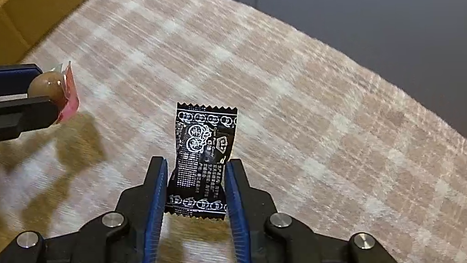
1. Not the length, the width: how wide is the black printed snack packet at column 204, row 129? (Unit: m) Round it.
about 0.02 metres
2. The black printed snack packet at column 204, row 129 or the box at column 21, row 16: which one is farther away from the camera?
the box
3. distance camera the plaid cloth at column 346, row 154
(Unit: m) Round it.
about 0.16 metres
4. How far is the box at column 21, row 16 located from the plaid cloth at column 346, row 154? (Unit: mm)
about 267 millimetres
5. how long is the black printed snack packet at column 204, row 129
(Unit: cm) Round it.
about 5 centimetres
